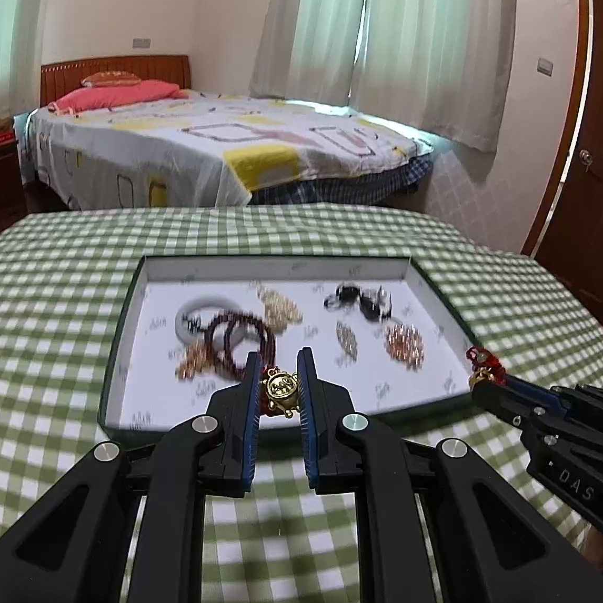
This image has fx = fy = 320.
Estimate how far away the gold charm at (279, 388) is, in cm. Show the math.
Actual size ≈ 1.7 cm
Edge pixels: (279, 369), (279, 411)
Apparent size = 411 − 369 = 42 px
Depth = focal length × actual size / apparent size = 320 × 1.7 / 42 = 13.0 cm
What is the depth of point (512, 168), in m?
1.310
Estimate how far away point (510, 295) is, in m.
0.420
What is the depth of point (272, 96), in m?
1.943
